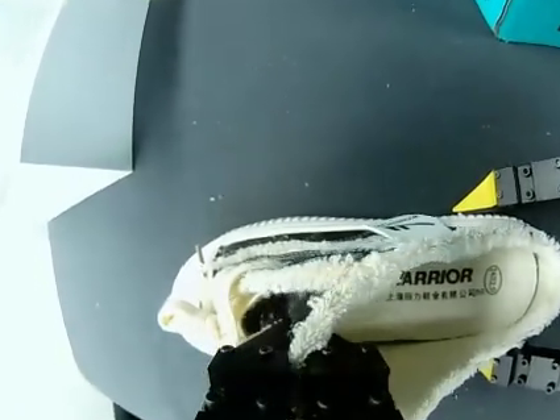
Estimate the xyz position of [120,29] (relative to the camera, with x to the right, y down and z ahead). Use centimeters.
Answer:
(-21.6, -24.2, 26.8)

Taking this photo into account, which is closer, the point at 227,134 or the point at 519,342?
the point at 519,342

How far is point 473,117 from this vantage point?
14.4cm

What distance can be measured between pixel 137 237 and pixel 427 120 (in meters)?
0.298

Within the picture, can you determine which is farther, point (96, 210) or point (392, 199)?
point (96, 210)

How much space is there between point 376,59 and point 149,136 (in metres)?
0.237

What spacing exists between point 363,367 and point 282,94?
0.637 feet

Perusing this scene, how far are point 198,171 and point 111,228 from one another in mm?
169

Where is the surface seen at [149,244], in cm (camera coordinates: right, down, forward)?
(-13.9, 3.5, 27.3)

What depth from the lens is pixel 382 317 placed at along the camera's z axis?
0.430 ft

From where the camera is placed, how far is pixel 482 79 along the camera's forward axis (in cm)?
13.9

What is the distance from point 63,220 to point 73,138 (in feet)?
0.894

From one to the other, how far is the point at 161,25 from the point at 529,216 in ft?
1.422

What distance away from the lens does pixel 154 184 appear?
269 millimetres

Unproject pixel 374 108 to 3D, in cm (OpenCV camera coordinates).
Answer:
(6.4, -7.1, 17.5)

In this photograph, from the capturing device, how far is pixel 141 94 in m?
0.288

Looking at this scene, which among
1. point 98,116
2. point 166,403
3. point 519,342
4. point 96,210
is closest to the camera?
point 519,342

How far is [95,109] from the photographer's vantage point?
9.58 inches

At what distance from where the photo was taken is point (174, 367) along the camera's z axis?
264mm

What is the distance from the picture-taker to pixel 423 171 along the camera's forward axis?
162 millimetres

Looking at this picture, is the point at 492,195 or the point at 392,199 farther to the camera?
the point at 392,199

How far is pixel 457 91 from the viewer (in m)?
0.148

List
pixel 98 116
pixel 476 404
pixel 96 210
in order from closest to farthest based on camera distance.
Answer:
pixel 476 404 < pixel 98 116 < pixel 96 210
